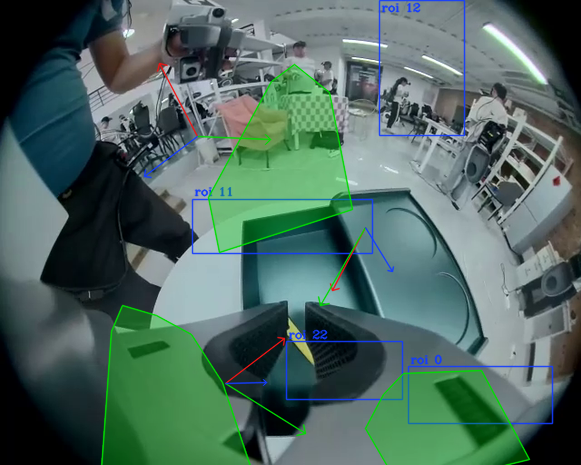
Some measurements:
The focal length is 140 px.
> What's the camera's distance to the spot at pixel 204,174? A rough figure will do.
2.1m
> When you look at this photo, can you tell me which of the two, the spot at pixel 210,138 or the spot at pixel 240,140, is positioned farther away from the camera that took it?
the spot at pixel 210,138
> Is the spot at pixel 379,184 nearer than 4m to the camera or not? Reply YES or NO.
YES
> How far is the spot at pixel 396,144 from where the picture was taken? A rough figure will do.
2.7m
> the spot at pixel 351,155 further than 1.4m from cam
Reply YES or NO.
YES
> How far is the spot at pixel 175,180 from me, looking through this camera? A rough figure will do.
1.9m
